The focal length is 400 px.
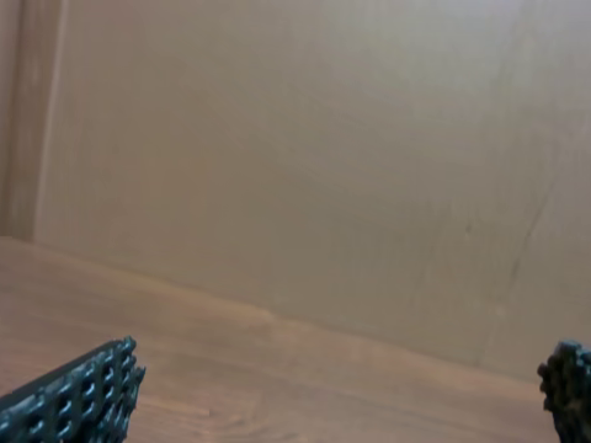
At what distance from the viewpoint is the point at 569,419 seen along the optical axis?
82 millimetres

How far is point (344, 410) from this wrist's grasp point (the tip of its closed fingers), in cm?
46.7

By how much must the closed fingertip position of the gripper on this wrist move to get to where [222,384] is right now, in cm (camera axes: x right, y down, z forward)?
(-9.8, 17.1, 41.4)

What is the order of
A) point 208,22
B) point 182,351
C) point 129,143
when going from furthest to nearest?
point 129,143, point 208,22, point 182,351

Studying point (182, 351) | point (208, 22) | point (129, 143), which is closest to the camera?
point (182, 351)

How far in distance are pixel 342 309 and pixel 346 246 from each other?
113 millimetres

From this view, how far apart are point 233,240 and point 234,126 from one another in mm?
188

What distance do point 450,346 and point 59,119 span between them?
754 millimetres

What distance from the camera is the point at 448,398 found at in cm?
57.8

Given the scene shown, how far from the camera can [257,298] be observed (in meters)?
0.703

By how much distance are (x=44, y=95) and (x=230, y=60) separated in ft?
1.016

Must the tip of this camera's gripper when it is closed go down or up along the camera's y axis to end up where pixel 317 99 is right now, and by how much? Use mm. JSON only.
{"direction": "up", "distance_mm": 221}

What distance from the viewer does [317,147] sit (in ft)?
2.064

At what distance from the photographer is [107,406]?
84 mm

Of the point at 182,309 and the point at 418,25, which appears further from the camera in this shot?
the point at 182,309

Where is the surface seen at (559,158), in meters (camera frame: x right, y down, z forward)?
(0.409, -0.098, 0.585)

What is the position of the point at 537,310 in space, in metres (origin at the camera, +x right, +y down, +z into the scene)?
(0.412, 0.152, 0.646)

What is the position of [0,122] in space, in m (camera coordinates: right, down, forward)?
(-0.480, -0.162, 0.690)

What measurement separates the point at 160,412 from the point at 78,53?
542mm

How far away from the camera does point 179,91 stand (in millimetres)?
636

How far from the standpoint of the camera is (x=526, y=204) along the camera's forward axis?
608 mm

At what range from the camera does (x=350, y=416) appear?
0.502 m

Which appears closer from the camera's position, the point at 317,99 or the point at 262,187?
the point at 317,99

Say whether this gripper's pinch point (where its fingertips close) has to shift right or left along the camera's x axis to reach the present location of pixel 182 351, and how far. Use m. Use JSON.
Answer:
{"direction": "left", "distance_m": 0.158}

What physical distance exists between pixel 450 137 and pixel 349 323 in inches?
13.85

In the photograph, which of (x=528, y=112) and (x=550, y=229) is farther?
(x=550, y=229)

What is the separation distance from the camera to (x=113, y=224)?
2.311ft
